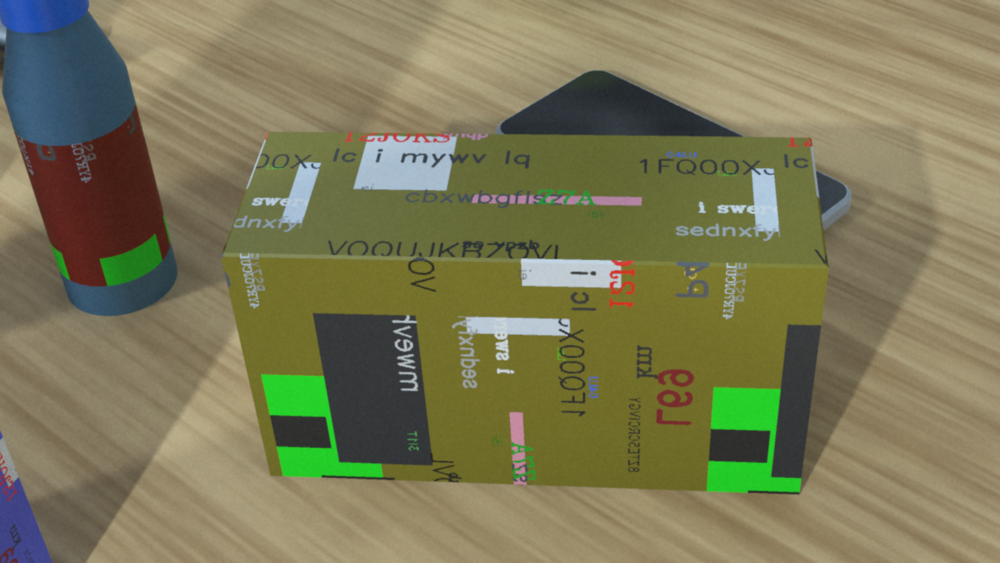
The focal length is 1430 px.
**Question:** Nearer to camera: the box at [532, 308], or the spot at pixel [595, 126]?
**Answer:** The box at [532, 308].

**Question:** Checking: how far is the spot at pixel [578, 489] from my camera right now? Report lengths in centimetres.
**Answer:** 47.1 centimetres.

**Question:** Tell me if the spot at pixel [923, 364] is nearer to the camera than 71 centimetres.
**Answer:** Yes.

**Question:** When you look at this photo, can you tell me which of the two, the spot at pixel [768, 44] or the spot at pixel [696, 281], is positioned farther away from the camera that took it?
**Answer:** The spot at pixel [768, 44].

